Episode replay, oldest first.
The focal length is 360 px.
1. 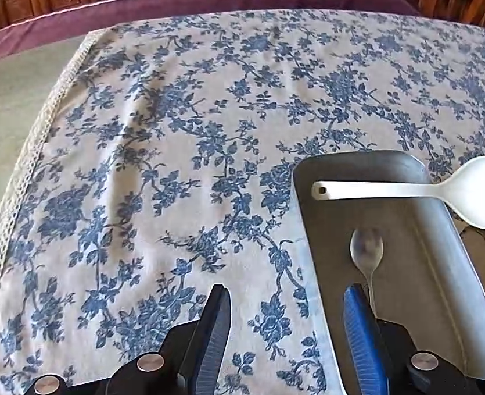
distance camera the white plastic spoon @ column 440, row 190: 0.246 meters
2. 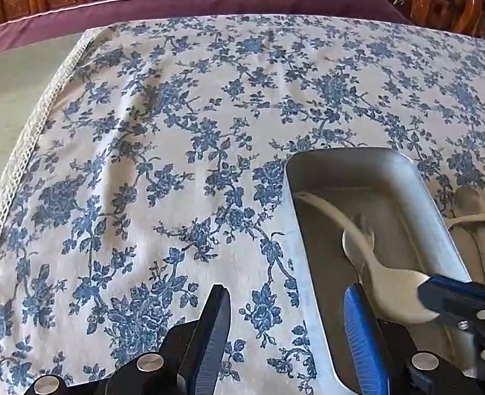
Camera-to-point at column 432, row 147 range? 0.397 meters
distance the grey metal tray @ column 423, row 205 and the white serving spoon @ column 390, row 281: 0.077 meters
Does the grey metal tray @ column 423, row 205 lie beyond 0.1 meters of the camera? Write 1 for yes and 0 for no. 1
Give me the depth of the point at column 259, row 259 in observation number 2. 0.300 meters
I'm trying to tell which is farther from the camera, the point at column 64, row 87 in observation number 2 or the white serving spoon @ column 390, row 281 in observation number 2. the point at column 64, row 87 in observation number 2
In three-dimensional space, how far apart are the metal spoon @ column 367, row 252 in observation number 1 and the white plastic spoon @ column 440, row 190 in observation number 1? 0.083 meters
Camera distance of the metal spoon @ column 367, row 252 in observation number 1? 0.289 meters
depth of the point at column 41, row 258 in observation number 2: 0.296 meters
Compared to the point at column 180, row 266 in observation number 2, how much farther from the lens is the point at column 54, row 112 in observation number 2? 0.152 meters
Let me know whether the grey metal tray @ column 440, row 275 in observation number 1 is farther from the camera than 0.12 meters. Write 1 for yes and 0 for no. 1
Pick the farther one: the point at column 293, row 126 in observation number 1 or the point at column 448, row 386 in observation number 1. the point at column 293, row 126 in observation number 1
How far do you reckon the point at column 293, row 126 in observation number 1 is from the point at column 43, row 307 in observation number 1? 0.326 meters
